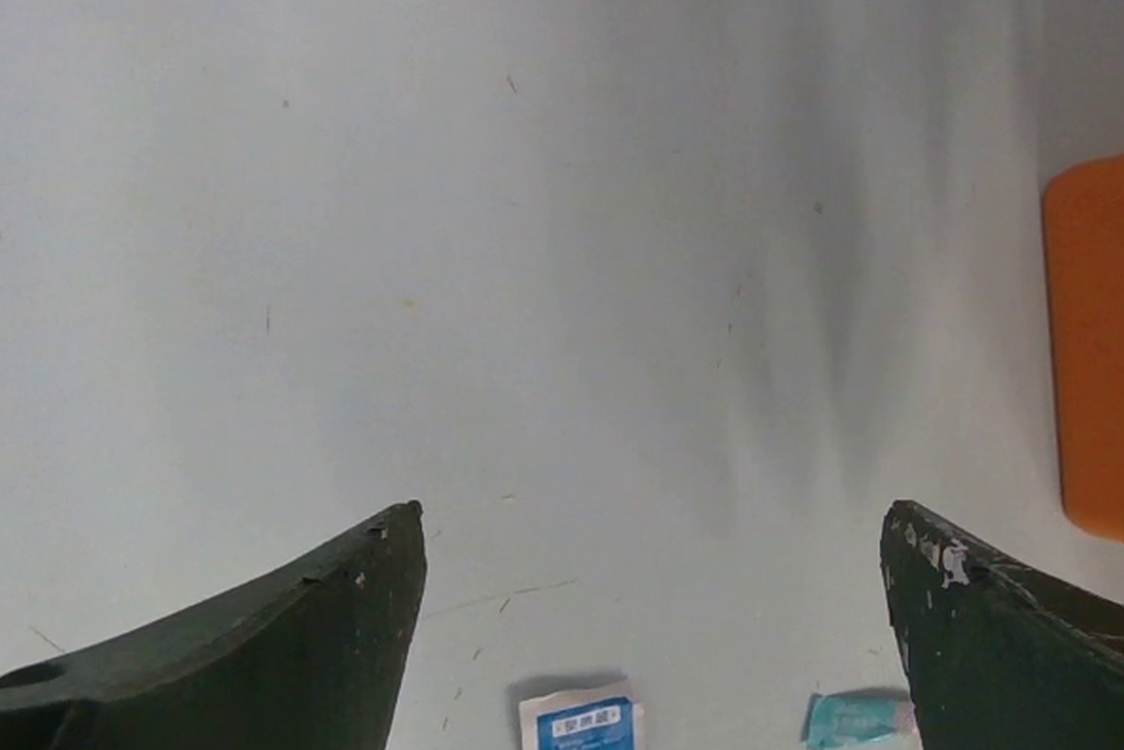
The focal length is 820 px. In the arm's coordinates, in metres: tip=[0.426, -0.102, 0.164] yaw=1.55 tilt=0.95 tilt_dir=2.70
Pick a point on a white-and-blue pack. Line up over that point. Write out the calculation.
White-and-blue pack: pixel (583, 741)
Going straight down, the gripper lands at: (436, 462)
Error right in the image ~ 0.054 m
Error up in the image ~ -0.110 m
Image right, in the arm's axes = (cos(yaw), sin(yaw)) = (cos(1.55), sin(1.55)) = (0.021, 1.000)
Image up, in the arm's axes = (-sin(yaw), cos(yaw)) = (-1.000, 0.021)
Move = error right * image right + error up * image up = 0.054 * (0.021, 1.000) + (-0.110) * (-1.000, 0.021) = (0.111, 0.052) m
Target = tip + move = (0.426, -0.102) + (0.111, 0.052) = (0.537, -0.050) m
Length of the move = sqrt(0.111**2 + 0.052**2) = 0.123 m
Lined up to begin with (within 0.02 m)? 0.123 >= 0.02, so no
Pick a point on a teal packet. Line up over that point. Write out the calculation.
Teal packet: pixel (850, 716)
Going straight down, the gripper lands at: (436, 462)
Error right in the image ~ 0.194 m
Error up in the image ~ -0.130 m
Image right, in the arm's axes = (cos(yaw), sin(yaw)) = (cos(1.55), sin(1.55)) = (0.021, 1.000)
Image up, in the arm's axes = (-sin(yaw), cos(yaw)) = (-1.000, 0.021)
Move = error right * image right + error up * image up = 0.194 * (0.021, 1.000) + (-0.130) * (-1.000, 0.021) = (0.134, 0.191) m
Target = tip + move = (0.426, -0.102) + (0.134, 0.191) = (0.560, 0.089) m
Length of the move = sqrt(0.134**2 + 0.191**2) = 0.233 m
Lined up to begin with (within 0.02 m)? 0.233 >= 0.02, so no
